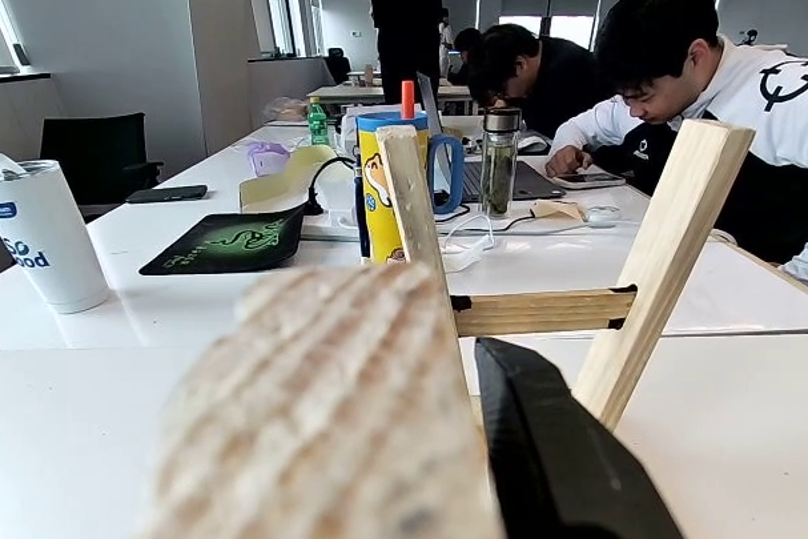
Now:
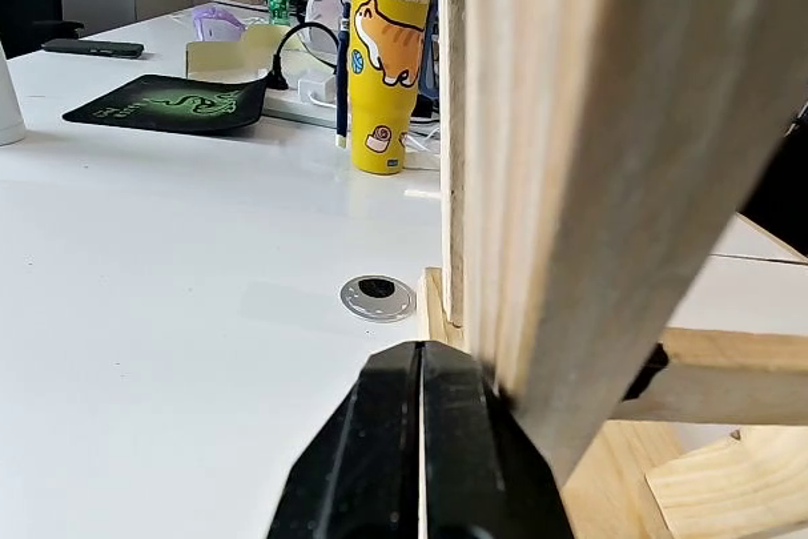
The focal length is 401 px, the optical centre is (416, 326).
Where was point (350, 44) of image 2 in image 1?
[364, 189]
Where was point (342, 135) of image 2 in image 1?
[366, 256]
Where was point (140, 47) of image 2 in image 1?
[203, 188]
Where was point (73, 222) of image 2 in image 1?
[142, 383]
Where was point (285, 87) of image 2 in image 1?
[320, 211]
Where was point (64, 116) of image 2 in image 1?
[140, 271]
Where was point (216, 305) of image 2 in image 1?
hidden
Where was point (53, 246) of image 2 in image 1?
[125, 411]
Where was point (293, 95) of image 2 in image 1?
[326, 220]
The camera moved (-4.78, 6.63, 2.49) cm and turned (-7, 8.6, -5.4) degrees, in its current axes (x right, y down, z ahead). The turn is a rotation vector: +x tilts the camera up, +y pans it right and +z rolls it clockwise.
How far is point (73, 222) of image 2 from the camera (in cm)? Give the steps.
Same point in image 1: (142, 383)
Lens distortion: small
With the camera's turn undone = (142, 383) rotated by (7, -8.6, 5.4) degrees = (43, 306)
Shift in y = 306 - 222 = 84 px
Pixels from centre = 306 - 326 = -20 px
Depth = (focal length · move down - pixels from centre · move ahead) / shift = (401 · 6.63 - (-20) · 2.49) / 84 = (2658.63 - (-49.8)) / 84 = 2708.43 / 84 = 32.2 cm
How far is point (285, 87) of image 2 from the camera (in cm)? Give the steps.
Same point in image 1: (320, 211)
Lens distortion: small
With the camera's turn undone = (320, 211) rotated by (7, -8.6, 5.4) degrees = (262, 136)
Shift in y = 136 - 87 = 49 px
Pixels from centre = 136 - 326 = -190 px
Depth = (focal length · move down - pixels from centre · move ahead) / shift = (401 · 6.63 - (-190) · 2.49) / 49 = (2658.63 - (-473.1)) / 49 = 3131.73 / 49 = 63.9 cm
